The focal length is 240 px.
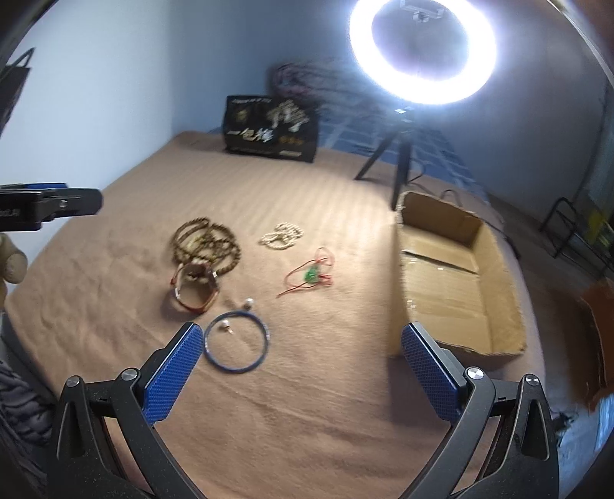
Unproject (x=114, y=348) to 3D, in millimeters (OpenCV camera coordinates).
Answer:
(-220, 109, 196)

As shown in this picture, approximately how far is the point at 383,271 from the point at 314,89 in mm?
1070

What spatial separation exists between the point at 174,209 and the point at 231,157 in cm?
22.9

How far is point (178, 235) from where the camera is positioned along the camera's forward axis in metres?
0.328

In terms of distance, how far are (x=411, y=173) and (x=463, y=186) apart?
218mm

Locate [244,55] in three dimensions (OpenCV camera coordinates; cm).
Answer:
(-24.8, -85.7, 72.3)

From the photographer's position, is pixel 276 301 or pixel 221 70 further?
pixel 221 70

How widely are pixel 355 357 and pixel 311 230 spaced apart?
0.200 metres

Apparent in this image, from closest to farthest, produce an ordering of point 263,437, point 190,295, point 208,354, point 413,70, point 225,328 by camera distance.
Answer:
1. point 263,437
2. point 208,354
3. point 225,328
4. point 190,295
5. point 413,70

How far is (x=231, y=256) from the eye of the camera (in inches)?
12.10

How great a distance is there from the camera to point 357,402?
190 mm

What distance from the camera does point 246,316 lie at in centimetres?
24.9

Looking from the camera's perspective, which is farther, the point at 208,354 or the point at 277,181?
the point at 277,181

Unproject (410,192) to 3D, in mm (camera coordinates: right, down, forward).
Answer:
(174, -101, 345)

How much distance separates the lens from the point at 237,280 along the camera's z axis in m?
0.282

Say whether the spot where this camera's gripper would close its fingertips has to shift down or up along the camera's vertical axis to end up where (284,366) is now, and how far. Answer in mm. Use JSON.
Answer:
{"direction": "down", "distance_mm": 73}

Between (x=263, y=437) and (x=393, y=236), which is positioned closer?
(x=263, y=437)

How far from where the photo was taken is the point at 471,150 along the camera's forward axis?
1.261m

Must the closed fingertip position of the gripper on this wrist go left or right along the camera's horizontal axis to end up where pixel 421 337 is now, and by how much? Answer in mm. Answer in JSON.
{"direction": "right", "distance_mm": 49}

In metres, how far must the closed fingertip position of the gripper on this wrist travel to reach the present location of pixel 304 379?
0.113

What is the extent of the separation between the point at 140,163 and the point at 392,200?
64.8cm

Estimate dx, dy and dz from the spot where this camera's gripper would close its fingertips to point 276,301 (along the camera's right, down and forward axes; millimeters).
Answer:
(-30, 17, 137)

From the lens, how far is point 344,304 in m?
0.269

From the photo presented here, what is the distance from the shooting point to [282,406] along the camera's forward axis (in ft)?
0.609

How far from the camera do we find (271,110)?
0.471 m

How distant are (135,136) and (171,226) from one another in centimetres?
39.3

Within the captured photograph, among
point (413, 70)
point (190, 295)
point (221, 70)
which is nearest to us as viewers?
point (190, 295)
